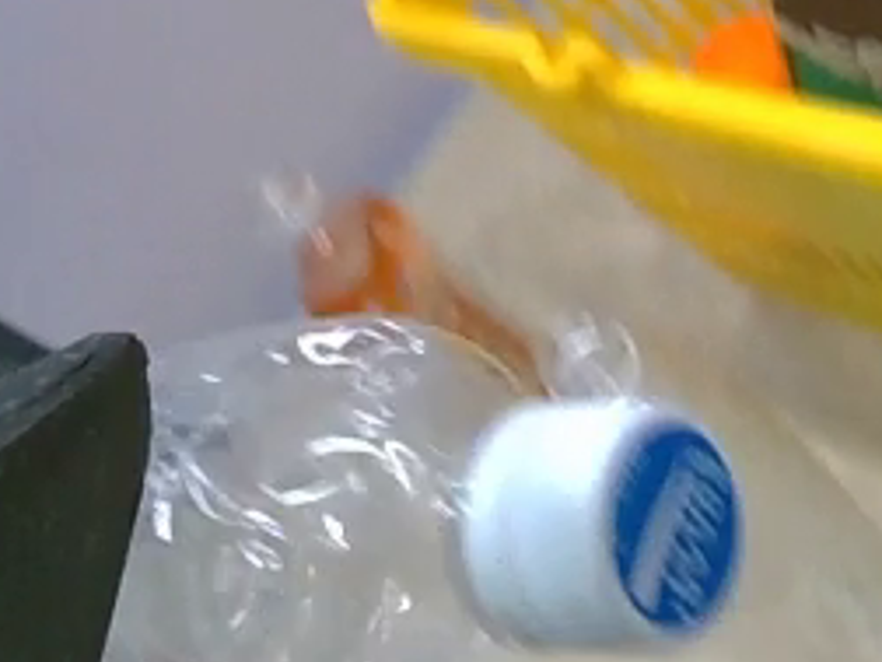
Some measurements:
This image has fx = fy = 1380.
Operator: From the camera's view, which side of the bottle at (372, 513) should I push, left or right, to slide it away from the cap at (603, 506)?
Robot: right
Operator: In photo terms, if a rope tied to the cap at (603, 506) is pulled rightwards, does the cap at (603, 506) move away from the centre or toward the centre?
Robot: away from the centre
